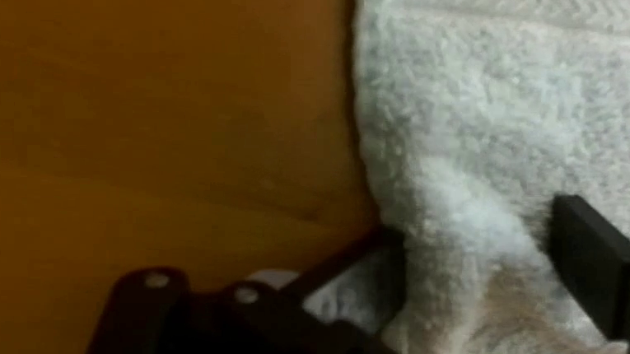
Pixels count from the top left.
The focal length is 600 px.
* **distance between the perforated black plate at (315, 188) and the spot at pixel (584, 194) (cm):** Not visible.
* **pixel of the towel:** (621, 102)
